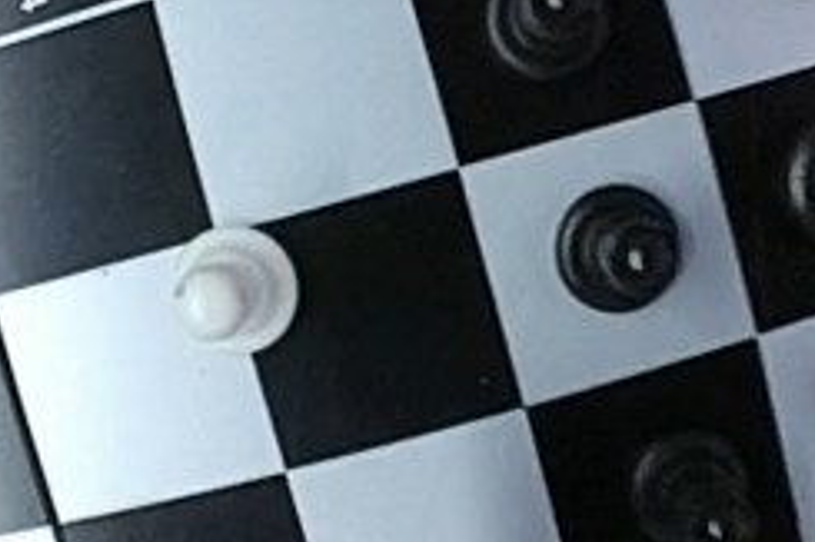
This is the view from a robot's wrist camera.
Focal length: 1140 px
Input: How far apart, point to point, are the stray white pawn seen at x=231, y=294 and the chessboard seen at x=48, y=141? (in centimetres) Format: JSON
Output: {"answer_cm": 3.1}
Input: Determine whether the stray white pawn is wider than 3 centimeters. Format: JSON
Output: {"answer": false}
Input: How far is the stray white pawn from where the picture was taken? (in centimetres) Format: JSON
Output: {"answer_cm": 14.3}
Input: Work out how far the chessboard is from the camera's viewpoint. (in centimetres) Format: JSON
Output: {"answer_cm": 14.5}
